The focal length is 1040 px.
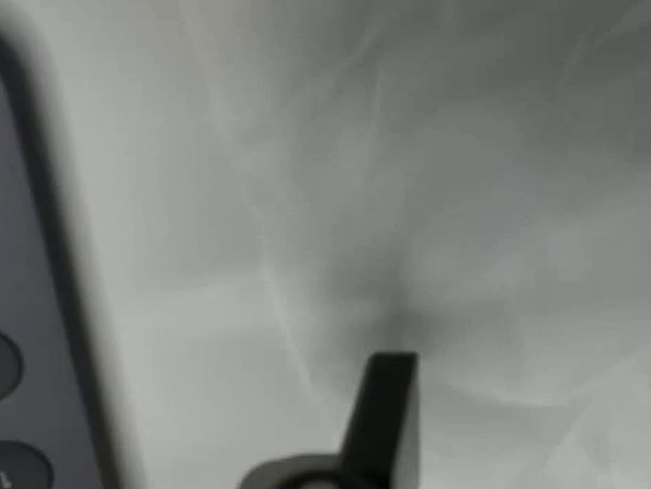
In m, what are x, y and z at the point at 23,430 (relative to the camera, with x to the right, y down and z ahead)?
(-0.044, 0.028, 0.161)

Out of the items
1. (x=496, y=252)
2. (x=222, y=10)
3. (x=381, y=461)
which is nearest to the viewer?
(x=381, y=461)

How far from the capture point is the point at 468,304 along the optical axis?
0.172 meters

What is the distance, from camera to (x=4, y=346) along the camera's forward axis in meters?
0.156

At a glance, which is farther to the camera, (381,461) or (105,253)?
(105,253)

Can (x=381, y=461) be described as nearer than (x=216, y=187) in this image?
Yes

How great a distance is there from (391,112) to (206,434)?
62 millimetres

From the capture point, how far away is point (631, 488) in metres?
0.192

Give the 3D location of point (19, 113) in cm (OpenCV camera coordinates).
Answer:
(-4.0, -1.7, 14.6)

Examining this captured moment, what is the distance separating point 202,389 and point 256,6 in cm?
6.2

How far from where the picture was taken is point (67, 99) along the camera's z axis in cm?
15.1

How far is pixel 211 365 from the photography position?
0.170m

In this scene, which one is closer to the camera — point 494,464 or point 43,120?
point 43,120

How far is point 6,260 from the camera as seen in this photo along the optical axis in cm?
15.1

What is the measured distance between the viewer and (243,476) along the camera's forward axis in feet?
0.580

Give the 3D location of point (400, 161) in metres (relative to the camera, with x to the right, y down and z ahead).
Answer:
(0.012, -0.013, 0.161)

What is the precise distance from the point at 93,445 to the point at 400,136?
2.61 inches

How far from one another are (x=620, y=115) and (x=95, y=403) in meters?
0.094

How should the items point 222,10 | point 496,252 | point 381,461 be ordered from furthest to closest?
point 496,252, point 222,10, point 381,461

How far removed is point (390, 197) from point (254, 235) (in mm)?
22

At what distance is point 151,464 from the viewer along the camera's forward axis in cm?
17.6

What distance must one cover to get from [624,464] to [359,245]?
7.0cm

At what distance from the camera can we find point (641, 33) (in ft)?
0.514
